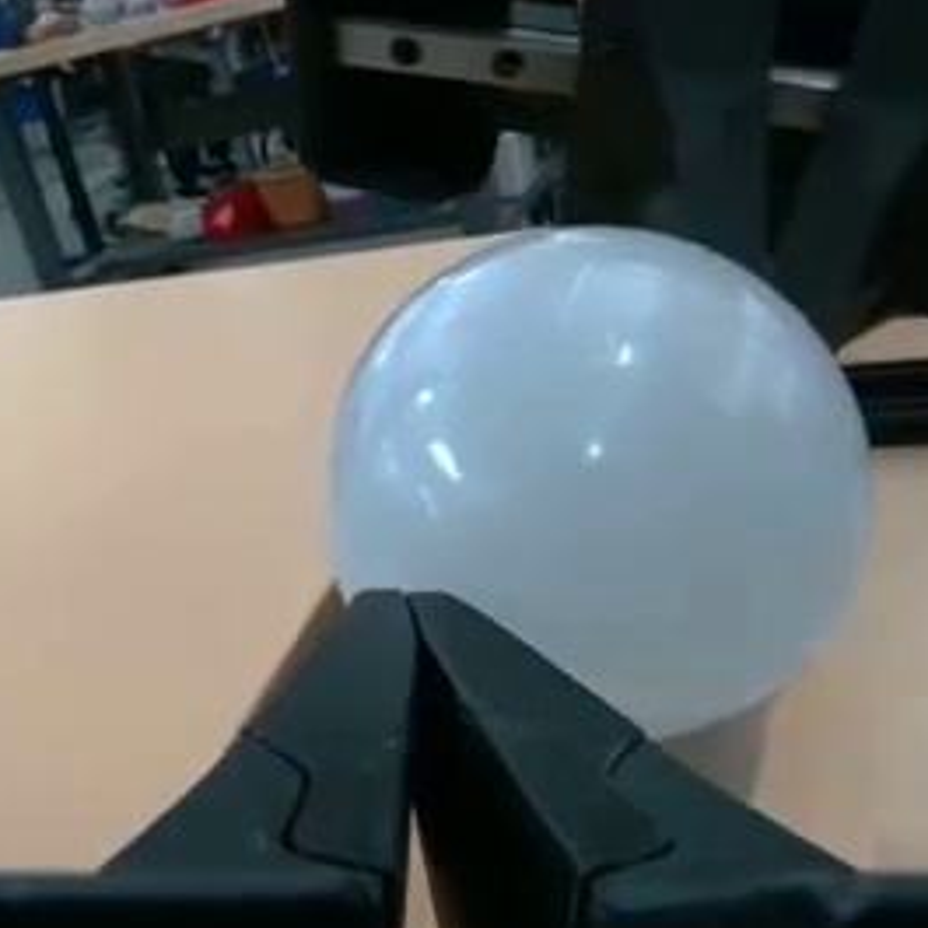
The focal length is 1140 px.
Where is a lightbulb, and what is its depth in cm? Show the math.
Pixel: (604, 481)
Edges: (369, 348), (855, 574)
Size in pixels = √((855 − 369)² + (574 − 348)²) = 536 px
True size ≈ 5.8 cm
Distance from the camera = focal length × true size / size in pixels = 1140 × 5.8 / 536 = 12.3 cm
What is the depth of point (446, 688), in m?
0.085
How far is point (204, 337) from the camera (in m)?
1.060
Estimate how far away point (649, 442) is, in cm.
11.4
